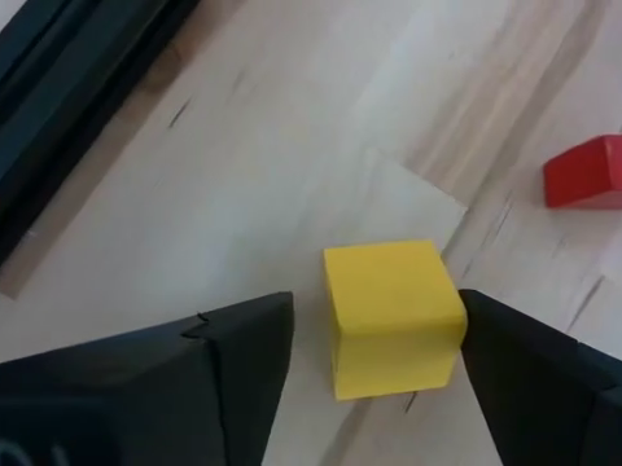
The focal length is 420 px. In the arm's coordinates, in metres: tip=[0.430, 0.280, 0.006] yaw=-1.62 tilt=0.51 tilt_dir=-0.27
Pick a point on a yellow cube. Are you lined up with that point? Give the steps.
Yellow cube: pixel (391, 315)
Spot straight below the gripper: (373, 310)
Offset right in the picture ≈ 0.001 m
Offset up in the picture ≈ -0.001 m
Picture right, in the arm's axes = (cos(yaw), sin(yaw)) = (cos(-1.62), sin(-1.62)) = (-0.049, -0.999)
Picture up, in the arm's axes = (-sin(yaw), cos(yaw)) = (0.999, -0.049)
Move = offset right × picture right + offset up × picture up = 0.001 × (-0.049, -0.999) + (-0.001) × (0.999, -0.049) = (-0.001, -0.001) m
Goal = tip + move = (0.430, 0.280) + (-0.001, -0.001) = (0.429, 0.279) m
Distance to move = √((-0.001)² + (-0.001)²) = 0.001 m
Lined up (within 0.02 m)? 0.001 < 0.02, so yes
